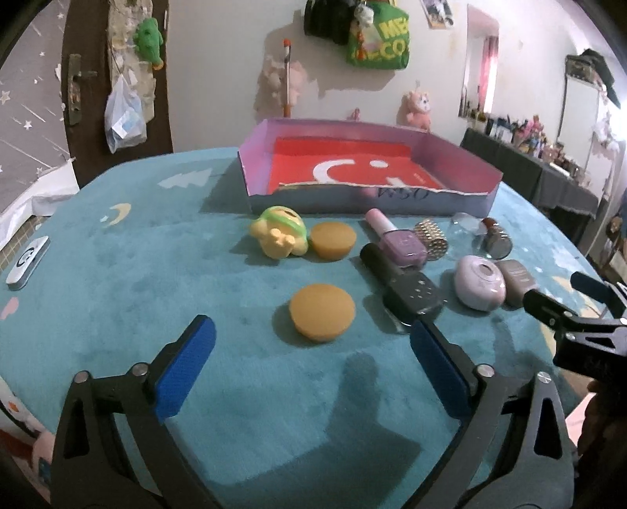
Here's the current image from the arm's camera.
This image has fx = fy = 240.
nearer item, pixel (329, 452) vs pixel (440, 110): Pixel (329, 452).
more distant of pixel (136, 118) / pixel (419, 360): Pixel (136, 118).
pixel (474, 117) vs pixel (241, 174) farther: Pixel (474, 117).
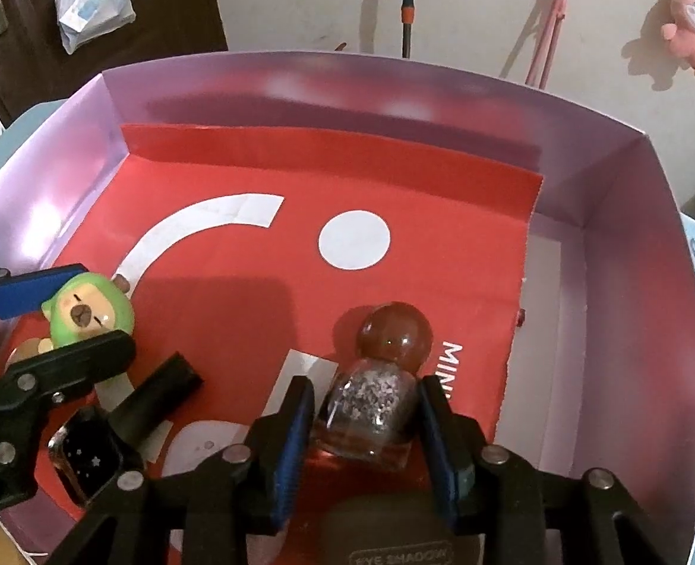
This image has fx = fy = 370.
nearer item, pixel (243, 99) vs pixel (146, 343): Pixel (146, 343).
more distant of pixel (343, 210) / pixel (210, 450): Pixel (343, 210).
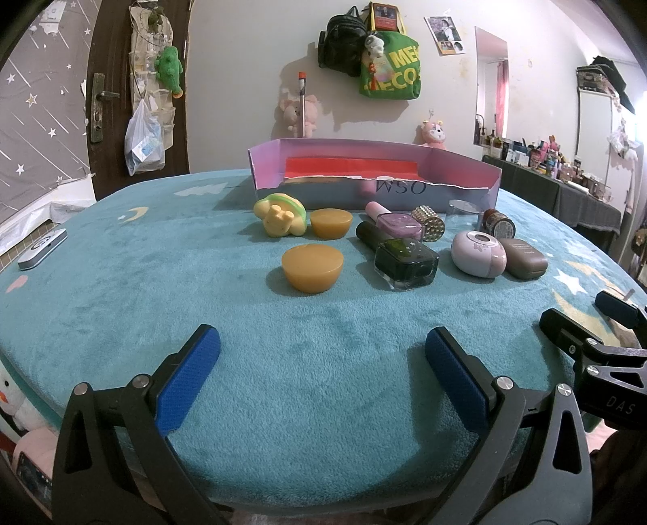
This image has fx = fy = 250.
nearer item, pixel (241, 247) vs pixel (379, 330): Pixel (379, 330).
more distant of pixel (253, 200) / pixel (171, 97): Pixel (171, 97).
